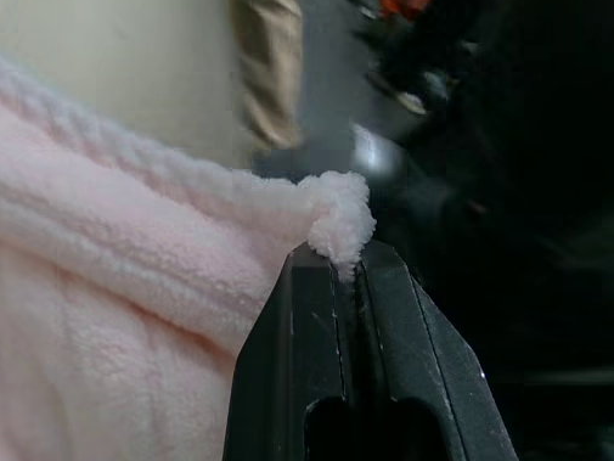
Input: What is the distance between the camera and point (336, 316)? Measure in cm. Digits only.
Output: 7.1
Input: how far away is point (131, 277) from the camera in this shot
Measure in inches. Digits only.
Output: 3.6
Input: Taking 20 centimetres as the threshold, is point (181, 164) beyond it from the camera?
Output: nope
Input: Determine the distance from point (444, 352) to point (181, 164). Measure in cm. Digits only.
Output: 6.5
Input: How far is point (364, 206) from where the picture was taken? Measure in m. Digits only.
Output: 0.093
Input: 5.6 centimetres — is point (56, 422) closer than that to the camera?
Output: nope
